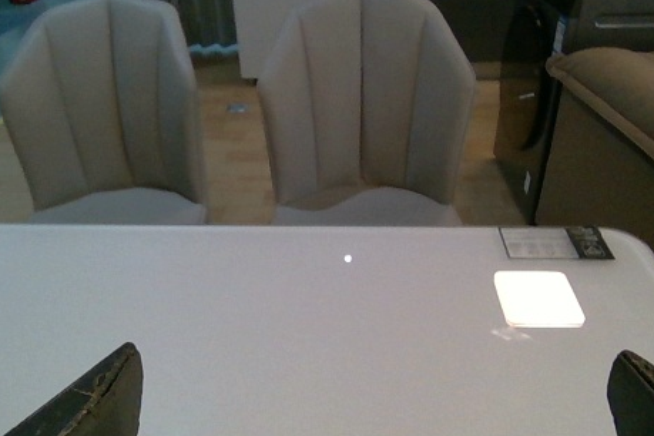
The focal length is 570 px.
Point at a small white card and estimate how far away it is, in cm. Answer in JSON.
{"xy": [535, 298], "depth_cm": 68.7}
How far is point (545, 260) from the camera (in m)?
0.756
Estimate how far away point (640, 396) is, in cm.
9.1
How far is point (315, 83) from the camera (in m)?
1.169
